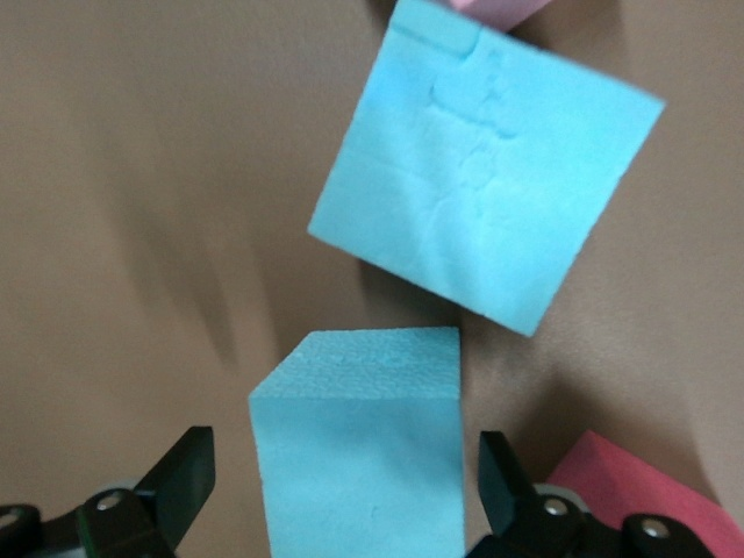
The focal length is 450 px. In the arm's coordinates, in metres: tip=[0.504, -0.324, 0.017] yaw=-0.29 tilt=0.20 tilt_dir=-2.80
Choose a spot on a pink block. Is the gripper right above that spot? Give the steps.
Pink block: pixel (619, 485)
Going straight down, the gripper lands at: (347, 454)
Error right in the picture ≈ 0.089 m
Error up in the picture ≈ 0.002 m
Picture right, in the arm's axes = (cos(yaw), sin(yaw)) = (cos(-0.29), sin(-0.29)) = (0.958, -0.286)
Picture up, in the arm's axes = (-sin(yaw), cos(yaw)) = (0.286, 0.958)
Move = error right × picture right + error up × picture up = 0.089 × (0.958, -0.286) + 0.002 × (0.286, 0.958) = (0.086, -0.024) m
Goal = tip + move = (0.504, -0.324) + (0.086, -0.024) = (0.590, -0.348) m
Length of the move = √(0.086² + (-0.024)²) = 0.089 m
Lined up (within 0.02 m)? 0.089 ≥ 0.02, so no
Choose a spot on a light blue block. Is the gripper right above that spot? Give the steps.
Light blue block: pixel (489, 148)
Going straight down, the gripper lands at: (347, 454)
Error right in the picture ≈ 0.043 m
Error up in the picture ≈ 0.103 m
Picture right, in the arm's axes = (cos(yaw), sin(yaw)) = (cos(-0.29), sin(-0.29)) = (0.958, -0.286)
Picture up, in the arm's axes = (-sin(yaw), cos(yaw)) = (0.286, 0.958)
Move = error right × picture right + error up × picture up = 0.043 × (0.958, -0.286) + 0.103 × (0.286, 0.958) = (0.071, 0.086) m
Goal = tip + move = (0.504, -0.324) + (0.071, 0.086) = (0.575, -0.238) m
Length of the move = √(0.071² + 0.086²) = 0.112 m
Lined up (within 0.02 m)? 0.112 ≥ 0.02, so no
